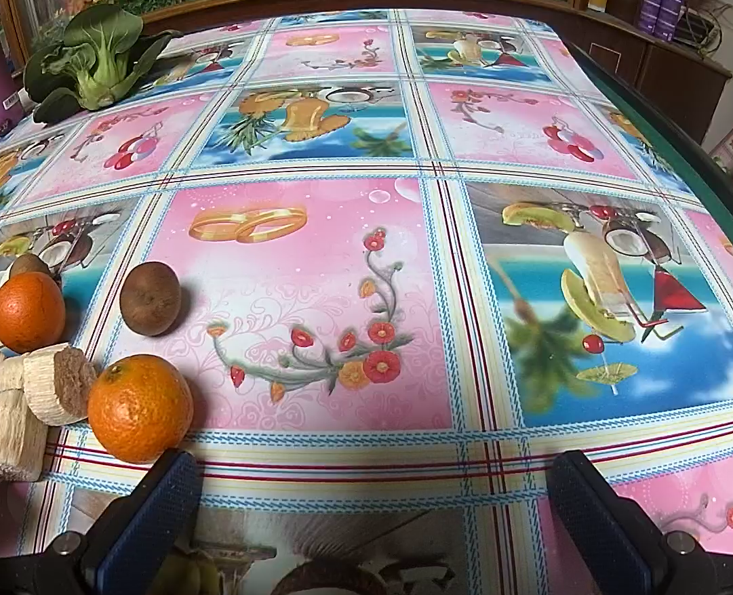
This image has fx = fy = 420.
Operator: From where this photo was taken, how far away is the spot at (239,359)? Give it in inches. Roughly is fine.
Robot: around 5 inches
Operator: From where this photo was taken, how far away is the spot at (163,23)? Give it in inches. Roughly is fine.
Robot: around 35 inches
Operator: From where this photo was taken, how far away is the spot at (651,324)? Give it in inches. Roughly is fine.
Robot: around 6 inches
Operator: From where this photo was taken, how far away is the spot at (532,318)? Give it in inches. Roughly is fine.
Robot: around 6 inches
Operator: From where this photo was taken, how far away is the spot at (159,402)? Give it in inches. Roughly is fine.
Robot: around 4 inches
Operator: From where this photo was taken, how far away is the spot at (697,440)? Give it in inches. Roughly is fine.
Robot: around 4 inches
